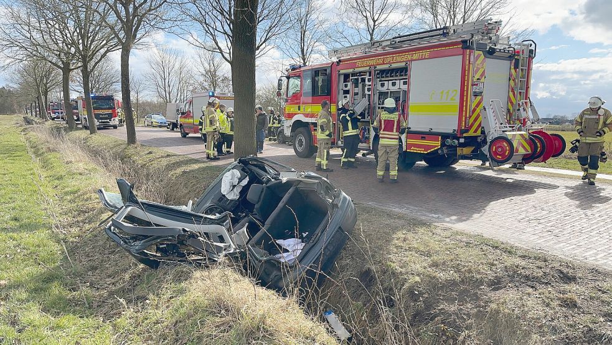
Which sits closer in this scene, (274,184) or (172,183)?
(274,184)

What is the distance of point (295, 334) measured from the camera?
3051mm

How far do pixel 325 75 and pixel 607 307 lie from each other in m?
9.20

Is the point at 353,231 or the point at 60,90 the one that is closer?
the point at 353,231

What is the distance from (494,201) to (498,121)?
235 cm

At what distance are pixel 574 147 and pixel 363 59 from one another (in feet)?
16.9

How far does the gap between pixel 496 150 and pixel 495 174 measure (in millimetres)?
1476

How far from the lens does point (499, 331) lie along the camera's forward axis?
3.20m

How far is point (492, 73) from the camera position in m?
8.40

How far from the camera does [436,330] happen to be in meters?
3.47

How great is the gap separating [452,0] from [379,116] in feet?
42.9

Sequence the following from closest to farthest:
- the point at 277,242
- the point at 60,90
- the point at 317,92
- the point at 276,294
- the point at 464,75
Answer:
the point at 276,294
the point at 277,242
the point at 464,75
the point at 317,92
the point at 60,90

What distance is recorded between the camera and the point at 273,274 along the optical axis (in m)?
3.83

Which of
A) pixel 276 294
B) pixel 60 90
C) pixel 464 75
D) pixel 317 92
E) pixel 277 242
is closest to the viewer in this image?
pixel 276 294

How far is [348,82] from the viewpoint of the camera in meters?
10.8

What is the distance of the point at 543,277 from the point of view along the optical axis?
367cm

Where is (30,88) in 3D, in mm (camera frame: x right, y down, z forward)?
(-29407, -8915, 41594)

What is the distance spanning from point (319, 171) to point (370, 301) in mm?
5671

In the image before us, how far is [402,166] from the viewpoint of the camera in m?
10.3

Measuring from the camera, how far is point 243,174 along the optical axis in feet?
16.7

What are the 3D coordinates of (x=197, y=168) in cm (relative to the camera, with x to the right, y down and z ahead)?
(-274, -11, 985)

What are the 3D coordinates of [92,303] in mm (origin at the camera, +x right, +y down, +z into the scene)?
(-2050, 1255, 3736)

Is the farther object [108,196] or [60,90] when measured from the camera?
[60,90]
